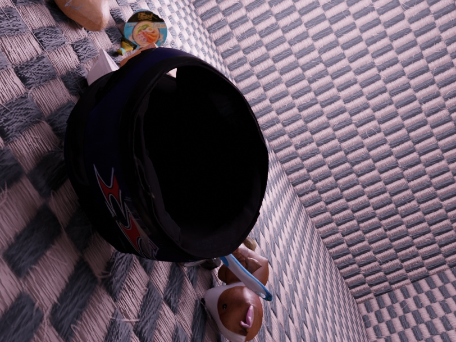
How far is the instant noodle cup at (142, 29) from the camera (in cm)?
135.9
